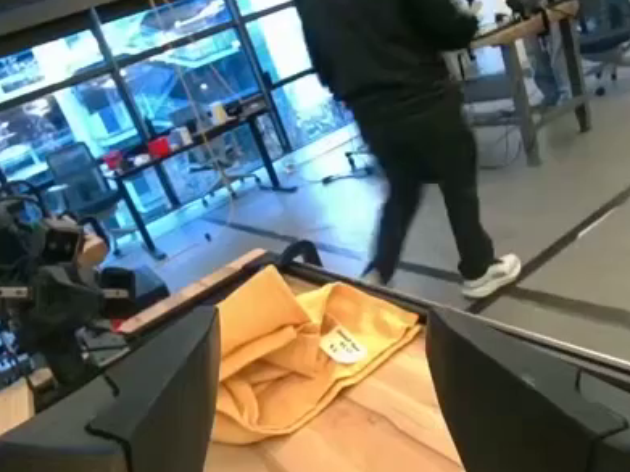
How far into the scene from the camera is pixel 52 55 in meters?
4.276

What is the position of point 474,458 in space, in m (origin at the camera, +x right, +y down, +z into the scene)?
(0.027, 0.037, 0.089)

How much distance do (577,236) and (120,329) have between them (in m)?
2.207

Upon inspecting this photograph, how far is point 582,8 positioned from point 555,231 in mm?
2072

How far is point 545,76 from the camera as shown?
11.949 ft

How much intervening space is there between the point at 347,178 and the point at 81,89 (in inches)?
94.97

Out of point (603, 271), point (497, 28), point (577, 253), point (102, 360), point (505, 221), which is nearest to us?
point (102, 360)

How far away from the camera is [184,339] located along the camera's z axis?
86mm

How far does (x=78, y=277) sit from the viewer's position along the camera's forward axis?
1.934ft

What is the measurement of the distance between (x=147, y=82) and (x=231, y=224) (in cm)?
148.7

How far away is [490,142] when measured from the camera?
13.389ft

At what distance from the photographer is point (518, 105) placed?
11.129 ft

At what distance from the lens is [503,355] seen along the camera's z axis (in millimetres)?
84

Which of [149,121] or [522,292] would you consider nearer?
[522,292]

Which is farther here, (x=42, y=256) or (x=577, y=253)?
(x=577, y=253)

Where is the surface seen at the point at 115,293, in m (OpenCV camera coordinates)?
(-0.247, 0.072, 0.636)

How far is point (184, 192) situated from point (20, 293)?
4434mm

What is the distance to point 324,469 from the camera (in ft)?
1.513

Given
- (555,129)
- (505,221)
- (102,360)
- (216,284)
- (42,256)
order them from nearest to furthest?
(42,256) → (102,360) → (216,284) → (505,221) → (555,129)

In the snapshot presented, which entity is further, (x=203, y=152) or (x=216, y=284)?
(x=203, y=152)

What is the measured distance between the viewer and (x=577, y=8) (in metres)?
3.493

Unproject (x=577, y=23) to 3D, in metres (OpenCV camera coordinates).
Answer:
(1.785, -1.450, 3.657)

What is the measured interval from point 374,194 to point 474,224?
73.08 inches
